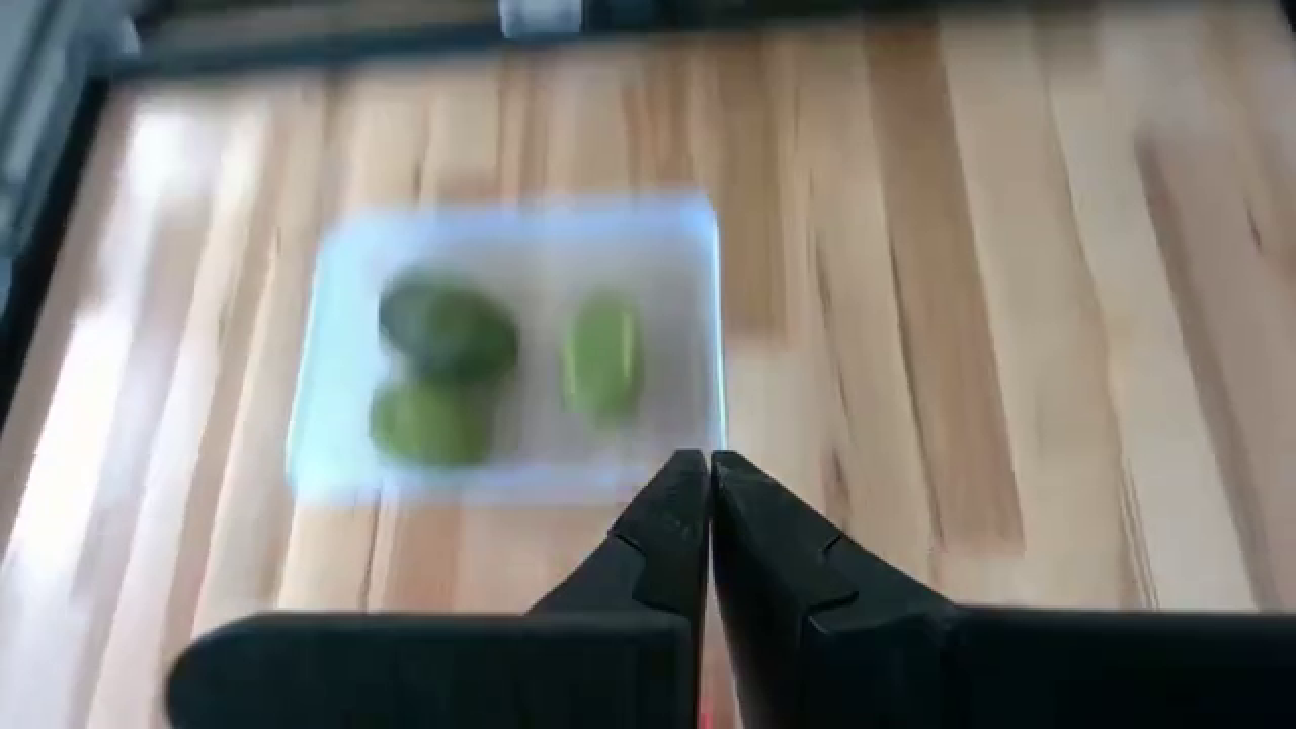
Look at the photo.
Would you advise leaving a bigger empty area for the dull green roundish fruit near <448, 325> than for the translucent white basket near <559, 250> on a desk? No.
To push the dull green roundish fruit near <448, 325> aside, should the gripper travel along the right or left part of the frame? Left.
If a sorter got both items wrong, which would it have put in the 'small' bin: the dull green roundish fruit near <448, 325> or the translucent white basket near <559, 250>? The translucent white basket.
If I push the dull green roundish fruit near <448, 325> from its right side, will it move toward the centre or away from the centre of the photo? Away from the centre.
